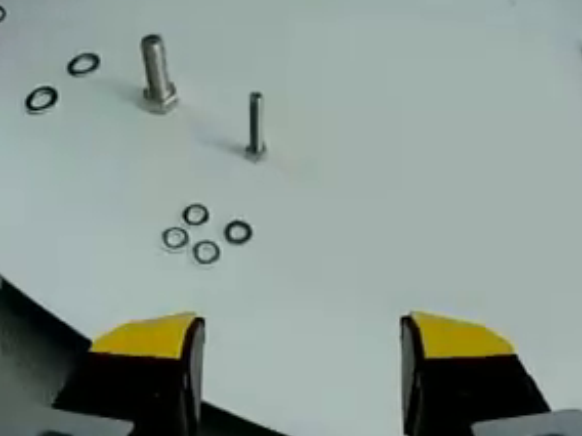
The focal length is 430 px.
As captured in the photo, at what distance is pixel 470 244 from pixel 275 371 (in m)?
0.167

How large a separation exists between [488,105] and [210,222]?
290 millimetres

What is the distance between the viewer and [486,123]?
1.222 ft

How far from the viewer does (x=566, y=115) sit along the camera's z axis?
39.1cm

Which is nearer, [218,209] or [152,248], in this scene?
[152,248]

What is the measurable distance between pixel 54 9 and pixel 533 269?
58.5 cm

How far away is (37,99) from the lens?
0.352 meters

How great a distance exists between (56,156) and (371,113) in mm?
276

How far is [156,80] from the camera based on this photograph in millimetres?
329

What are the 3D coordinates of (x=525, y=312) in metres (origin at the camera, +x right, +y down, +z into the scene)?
(0.167, 0.076, 0.276)

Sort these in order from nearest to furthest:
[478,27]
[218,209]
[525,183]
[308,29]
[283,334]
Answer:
[283,334], [218,209], [525,183], [308,29], [478,27]

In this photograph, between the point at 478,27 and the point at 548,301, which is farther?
the point at 478,27

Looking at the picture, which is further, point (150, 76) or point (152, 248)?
point (150, 76)

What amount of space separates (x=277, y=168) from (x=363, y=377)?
0.550 feet

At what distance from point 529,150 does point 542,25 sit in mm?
274

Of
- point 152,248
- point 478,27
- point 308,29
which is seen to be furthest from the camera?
point 478,27

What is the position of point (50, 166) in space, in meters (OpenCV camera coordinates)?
(-0.197, -0.034, 0.313)

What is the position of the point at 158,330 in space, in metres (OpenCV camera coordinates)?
(-0.031, 0.028, 0.098)

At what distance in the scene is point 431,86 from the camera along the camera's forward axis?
1.295ft

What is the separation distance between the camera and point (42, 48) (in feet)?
1.292

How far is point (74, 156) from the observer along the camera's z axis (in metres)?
0.321

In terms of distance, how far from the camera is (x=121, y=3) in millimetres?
446

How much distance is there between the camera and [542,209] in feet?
1.062
